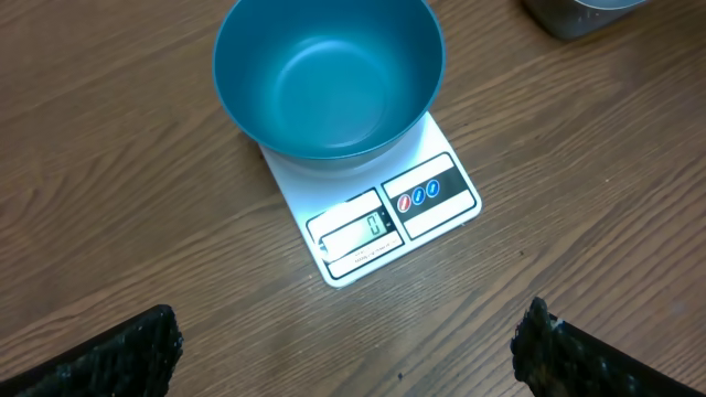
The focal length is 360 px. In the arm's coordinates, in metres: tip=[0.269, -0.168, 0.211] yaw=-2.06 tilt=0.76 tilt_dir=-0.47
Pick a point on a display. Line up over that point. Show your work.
Display: pixel (370, 227)
Going straight down, the gripper lands at: (357, 316)
Gap right in the picture ≈ 0.010 m
Gap up in the picture ≈ 0.073 m
Picture right, in the arm's axes = (cos(yaw), sin(yaw)) = (cos(-2.06), sin(-2.06)) = (-0.470, -0.883)
Picture up, in the arm's axes = (-sin(yaw), cos(yaw)) = (0.883, -0.470)
Move = gap right · picture right + gap up · picture up = 0.010 · (-0.470, -0.883) + 0.073 · (0.883, -0.470) = (0.060, -0.043) m
New position = tip + move = (0.269, -0.168) + (0.060, -0.043) = (0.329, -0.211) m
Distance to move = √(0.060² + (-0.043)²) = 0.074 m
Lined up to begin with (within 0.02 m)? 0.074 ≥ 0.02, so no
